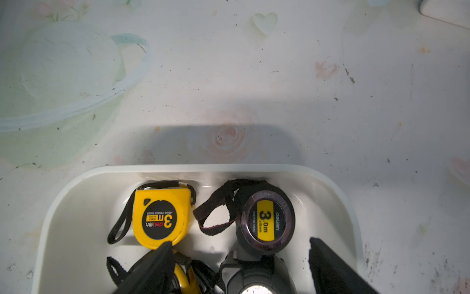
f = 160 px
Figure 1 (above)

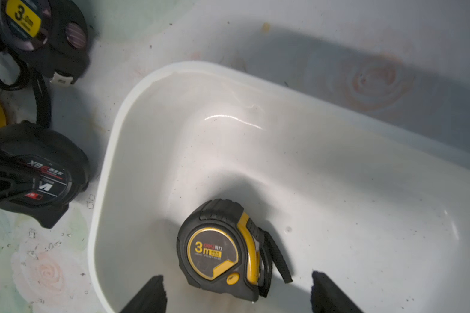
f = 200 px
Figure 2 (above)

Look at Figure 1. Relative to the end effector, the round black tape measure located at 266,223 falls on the right.
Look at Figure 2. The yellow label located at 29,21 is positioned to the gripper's left.
